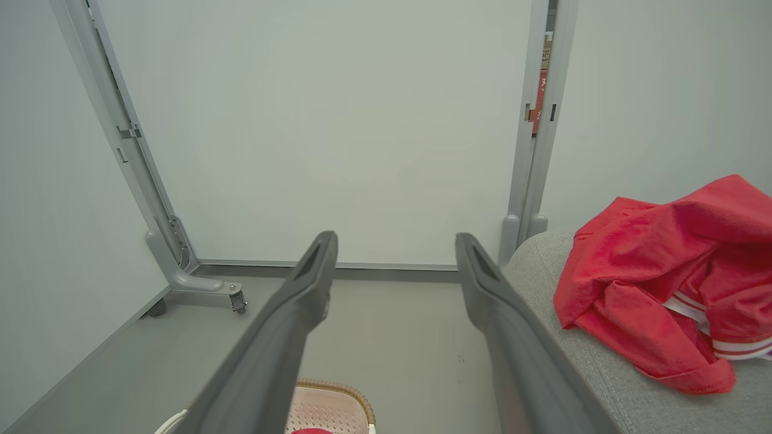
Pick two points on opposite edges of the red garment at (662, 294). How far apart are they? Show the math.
Actual size: about 15.2 cm
Edge pixels: (662, 205), (662, 383)
Size in pixels = 383 - 205 = 178 px
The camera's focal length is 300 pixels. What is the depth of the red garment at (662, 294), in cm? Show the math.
Distance from the camera = focal length * actual size / size in pixels = 300 * 15.2 / 178 = 25.6 cm
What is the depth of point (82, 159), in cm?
60.2
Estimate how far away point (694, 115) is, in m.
0.591
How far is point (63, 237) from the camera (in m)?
0.568
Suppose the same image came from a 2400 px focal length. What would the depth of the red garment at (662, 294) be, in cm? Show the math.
Distance from the camera = focal length * actual size / size in pixels = 2400 * 15.2 / 178 = 204.9 cm
